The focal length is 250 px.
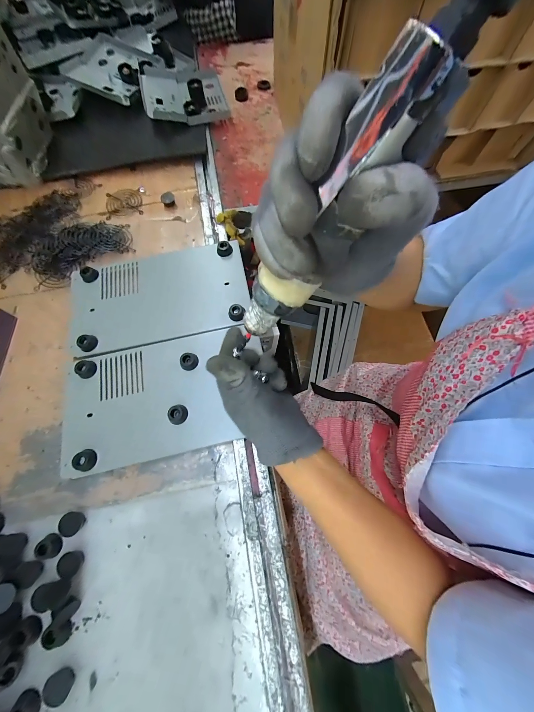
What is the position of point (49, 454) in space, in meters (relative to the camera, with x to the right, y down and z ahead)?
(-0.280, 0.127, 0.327)

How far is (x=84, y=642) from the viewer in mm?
268

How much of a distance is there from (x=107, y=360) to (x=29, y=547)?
0.230 m

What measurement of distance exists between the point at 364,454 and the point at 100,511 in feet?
1.137

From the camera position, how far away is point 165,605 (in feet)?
0.898

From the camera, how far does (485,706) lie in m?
0.149

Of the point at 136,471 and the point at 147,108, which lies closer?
the point at 136,471

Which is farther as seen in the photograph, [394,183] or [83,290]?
[83,290]

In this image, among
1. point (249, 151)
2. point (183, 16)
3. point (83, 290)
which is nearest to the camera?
point (83, 290)

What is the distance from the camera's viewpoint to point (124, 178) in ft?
1.604

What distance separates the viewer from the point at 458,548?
15.1 cm

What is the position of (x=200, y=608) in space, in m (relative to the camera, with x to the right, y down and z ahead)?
(-0.072, 0.274, 0.275)

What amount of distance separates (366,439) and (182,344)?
0.964 ft

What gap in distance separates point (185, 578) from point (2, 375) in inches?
14.32

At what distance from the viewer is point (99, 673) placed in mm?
265

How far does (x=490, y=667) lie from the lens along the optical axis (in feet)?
0.506

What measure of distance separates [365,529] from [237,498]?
15.4cm

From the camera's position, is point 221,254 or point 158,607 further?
point 221,254

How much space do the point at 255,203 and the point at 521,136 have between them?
1.767 ft

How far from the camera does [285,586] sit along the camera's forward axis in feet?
0.922

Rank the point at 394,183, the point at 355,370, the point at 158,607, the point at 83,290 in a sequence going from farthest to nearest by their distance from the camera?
the point at 355,370 → the point at 83,290 → the point at 158,607 → the point at 394,183

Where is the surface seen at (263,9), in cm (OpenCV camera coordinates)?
(-0.9, -81.2, 59.5)

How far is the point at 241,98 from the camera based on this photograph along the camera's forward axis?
1.851 ft
